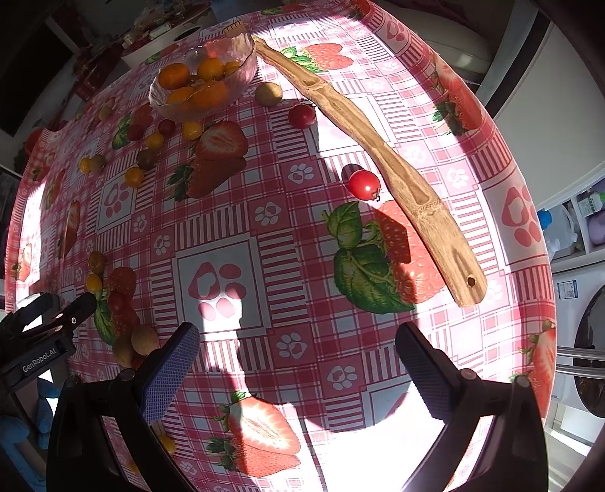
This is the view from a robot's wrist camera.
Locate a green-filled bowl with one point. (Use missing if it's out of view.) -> missing
How far from pixel 278,58 is the long bamboo scoop at 378,159? A rough figure will do. (Use missing if it's out of view.) -> About 190 mm.
Say the depth of the red cherry tomato at 363,184. A rough figure will do. (Use missing if it's out of view.) -> About 150 mm.
From where this photo was taken, how far away is pixel 251,98? A rough figure will do. -> About 206 mm.
Locate the bowl and estimate the distance from the camera (millimetres). (Use missing if it's out of view.) -> 242,72, 162 mm
